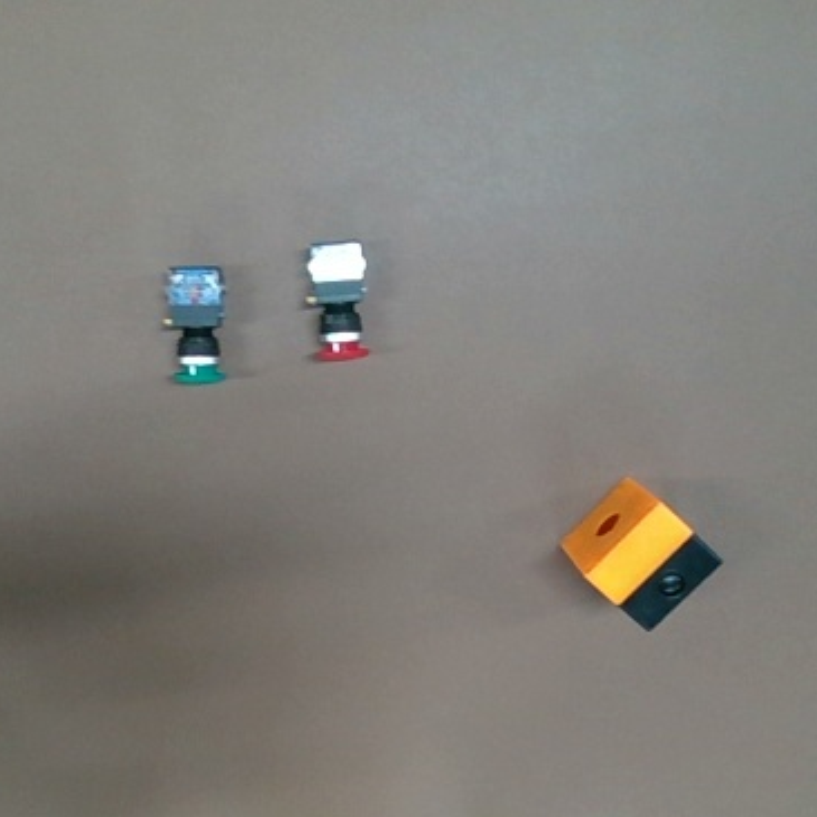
Operator: Does the orange block stretch wider than 0.05 m?
Options: No | Yes
Robot: Yes
Operator: How far from the camera would you say the orange block is?
Options: 0.859 m | 0.589 m | 0.404 m | 0.277 m
Robot: 0.589 m
